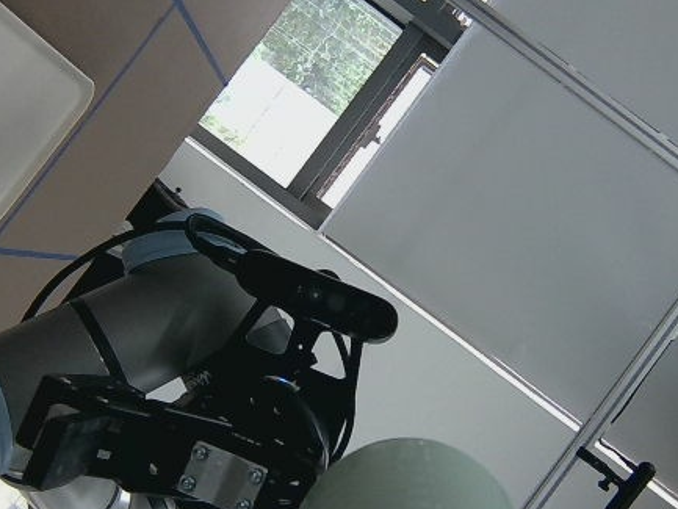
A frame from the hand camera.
The estimated depth of the point at (432, 108) from the camera is 2.09 m.
Of the point at (130, 132) and the point at (550, 143), the lower depth value goes to the point at (130, 132).
Going straight from the point at (432, 108) to the point at (364, 218) covers 0.37 m.
The camera sees the point at (479, 279) at a depth of 2.07 m.
